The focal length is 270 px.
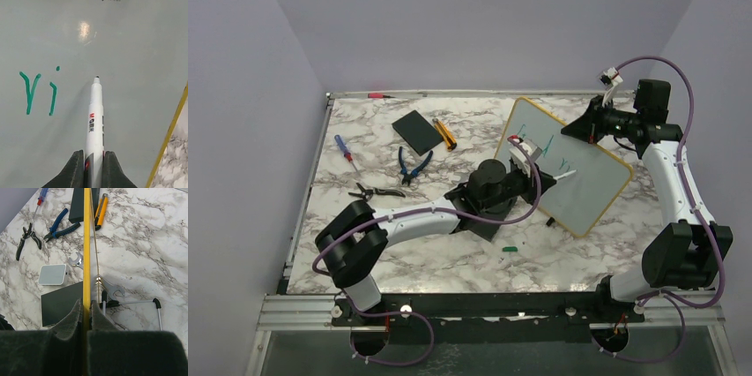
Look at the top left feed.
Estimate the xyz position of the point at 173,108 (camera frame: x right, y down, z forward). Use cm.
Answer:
(8.3, 1.5, 28.0)

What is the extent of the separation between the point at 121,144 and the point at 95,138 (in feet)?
0.445

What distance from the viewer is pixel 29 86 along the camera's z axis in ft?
0.685

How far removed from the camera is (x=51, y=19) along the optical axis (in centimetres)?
19.1

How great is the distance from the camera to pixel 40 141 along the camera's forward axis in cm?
23.7

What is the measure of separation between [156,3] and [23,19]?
0.099 m

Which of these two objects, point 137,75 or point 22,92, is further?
point 137,75

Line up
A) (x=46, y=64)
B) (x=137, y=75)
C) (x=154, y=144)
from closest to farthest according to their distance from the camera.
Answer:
1. (x=46, y=64)
2. (x=137, y=75)
3. (x=154, y=144)

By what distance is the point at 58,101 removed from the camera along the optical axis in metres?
0.225

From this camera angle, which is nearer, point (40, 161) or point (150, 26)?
point (150, 26)

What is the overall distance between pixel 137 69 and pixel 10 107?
0.357 ft

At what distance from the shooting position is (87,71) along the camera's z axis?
0.220 m

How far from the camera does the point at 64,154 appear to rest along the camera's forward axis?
0.256 m

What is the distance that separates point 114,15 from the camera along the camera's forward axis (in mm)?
205

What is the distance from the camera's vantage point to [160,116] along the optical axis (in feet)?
0.915

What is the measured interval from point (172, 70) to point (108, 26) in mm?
80

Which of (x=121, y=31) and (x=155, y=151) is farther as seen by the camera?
(x=155, y=151)

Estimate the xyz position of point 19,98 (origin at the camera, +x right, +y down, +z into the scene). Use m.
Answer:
(-0.056, 0.004, 0.210)

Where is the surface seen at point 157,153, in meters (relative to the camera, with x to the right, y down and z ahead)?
(0.074, 0.069, 0.310)

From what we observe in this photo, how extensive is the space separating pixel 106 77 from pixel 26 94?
0.217 feet

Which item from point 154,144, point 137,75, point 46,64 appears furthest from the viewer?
point 154,144

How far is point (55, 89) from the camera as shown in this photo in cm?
21.8

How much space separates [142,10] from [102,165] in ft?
0.431
